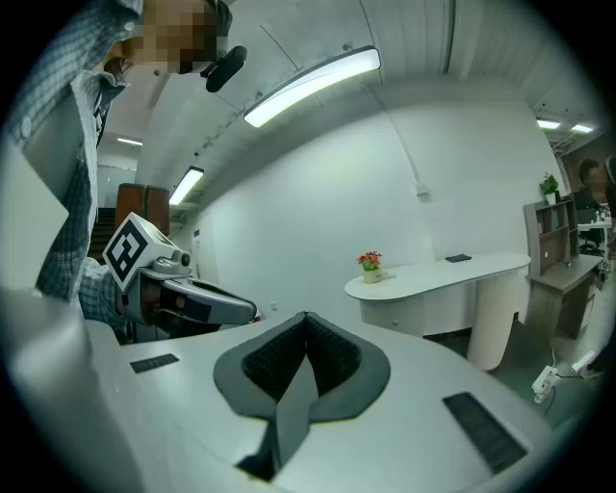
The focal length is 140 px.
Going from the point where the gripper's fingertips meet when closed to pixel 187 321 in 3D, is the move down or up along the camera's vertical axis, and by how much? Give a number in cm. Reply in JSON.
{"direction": "down", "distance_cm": 3.4}

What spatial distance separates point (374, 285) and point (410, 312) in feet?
0.82

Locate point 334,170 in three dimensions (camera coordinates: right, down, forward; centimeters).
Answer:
(26.3, -69.3, 129.7)

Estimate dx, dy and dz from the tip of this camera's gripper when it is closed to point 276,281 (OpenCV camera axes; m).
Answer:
(-0.363, 0.417, 1.604)

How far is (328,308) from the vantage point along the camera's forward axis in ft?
4.58

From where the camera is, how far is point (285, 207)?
5.203 ft

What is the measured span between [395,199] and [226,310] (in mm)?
1311

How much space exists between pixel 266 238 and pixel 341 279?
1.01 meters

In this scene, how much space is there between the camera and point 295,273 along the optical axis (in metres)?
1.57

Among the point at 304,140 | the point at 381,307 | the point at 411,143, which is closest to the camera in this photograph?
the point at 381,307

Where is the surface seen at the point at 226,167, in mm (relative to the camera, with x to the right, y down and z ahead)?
(-1366, -1291, 2117)

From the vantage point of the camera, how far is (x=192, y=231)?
2906 millimetres

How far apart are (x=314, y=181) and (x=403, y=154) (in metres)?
0.87

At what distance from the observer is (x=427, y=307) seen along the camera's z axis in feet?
3.10

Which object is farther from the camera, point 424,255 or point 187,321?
point 424,255

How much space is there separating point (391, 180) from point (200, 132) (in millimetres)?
2159

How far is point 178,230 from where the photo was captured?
11.397 ft

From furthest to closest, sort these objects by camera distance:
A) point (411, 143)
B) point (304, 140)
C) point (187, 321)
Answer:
1. point (304, 140)
2. point (411, 143)
3. point (187, 321)

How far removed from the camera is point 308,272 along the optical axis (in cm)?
149.2

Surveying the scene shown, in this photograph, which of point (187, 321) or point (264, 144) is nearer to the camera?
point (187, 321)

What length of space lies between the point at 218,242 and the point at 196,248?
110.2cm

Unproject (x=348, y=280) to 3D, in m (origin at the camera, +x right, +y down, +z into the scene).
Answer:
(0.387, 0.349, 1.292)

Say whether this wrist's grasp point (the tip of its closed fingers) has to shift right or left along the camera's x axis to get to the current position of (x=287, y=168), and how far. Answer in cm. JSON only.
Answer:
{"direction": "left", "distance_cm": 22.0}

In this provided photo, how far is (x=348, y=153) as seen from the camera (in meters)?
1.22

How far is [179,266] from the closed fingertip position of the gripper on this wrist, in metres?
0.17

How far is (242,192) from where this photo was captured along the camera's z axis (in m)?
1.95
